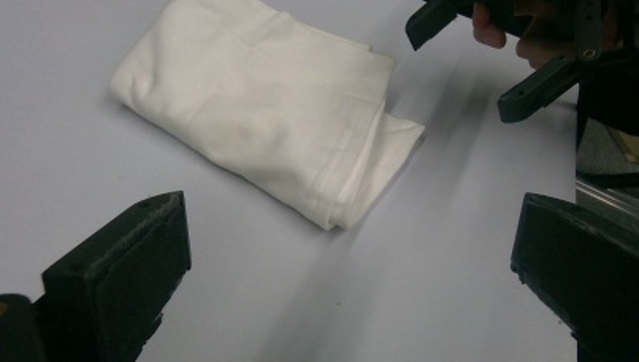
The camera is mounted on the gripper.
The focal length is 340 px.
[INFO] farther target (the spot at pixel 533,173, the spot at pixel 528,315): the spot at pixel 533,173
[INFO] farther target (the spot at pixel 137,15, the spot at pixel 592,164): the spot at pixel 592,164
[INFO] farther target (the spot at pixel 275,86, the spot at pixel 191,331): the spot at pixel 275,86
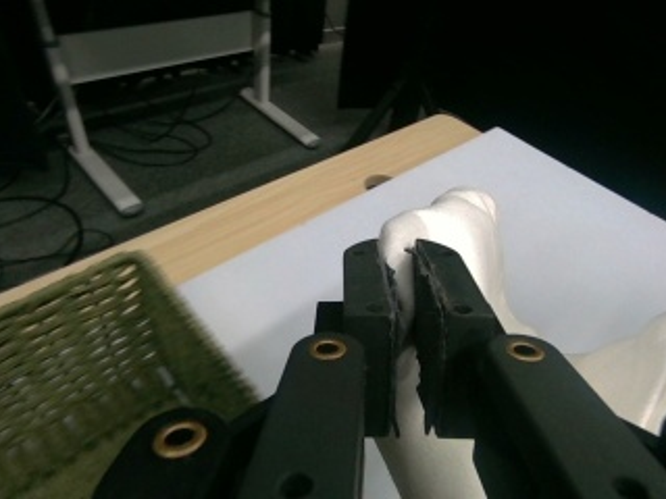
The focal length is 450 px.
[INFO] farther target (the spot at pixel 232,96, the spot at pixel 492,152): the spot at pixel 232,96
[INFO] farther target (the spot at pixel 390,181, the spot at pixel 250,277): the spot at pixel 390,181
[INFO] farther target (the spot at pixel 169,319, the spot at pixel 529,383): the spot at pixel 169,319
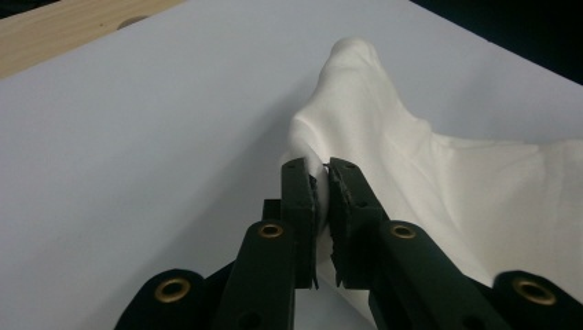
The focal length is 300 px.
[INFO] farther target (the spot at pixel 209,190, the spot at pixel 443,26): the spot at pixel 443,26
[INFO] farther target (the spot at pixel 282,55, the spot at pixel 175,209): the spot at pixel 282,55
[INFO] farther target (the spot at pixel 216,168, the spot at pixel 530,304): the spot at pixel 216,168
